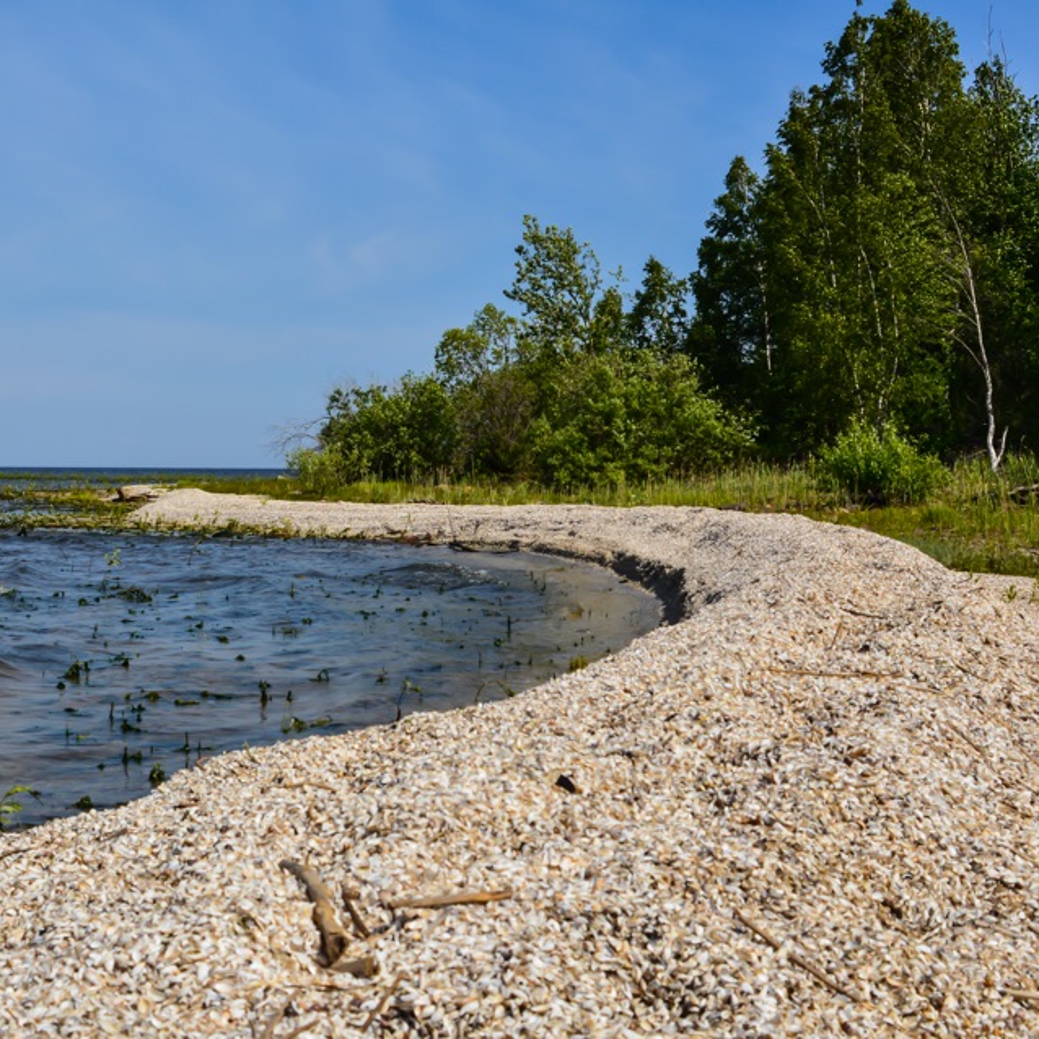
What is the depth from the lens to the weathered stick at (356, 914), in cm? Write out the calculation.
Edges: (344, 884), (364, 938)
Real size across the line of sight ≈ 27.0 cm
Apparent size = sqrt((364 - 344)^2 + (938 - 884)^2) = 58 px
Focal length ≈ 1000 px
Distance = focal length * real size / apparent size = 1000 * 27.0 / 58 = 465.5 cm
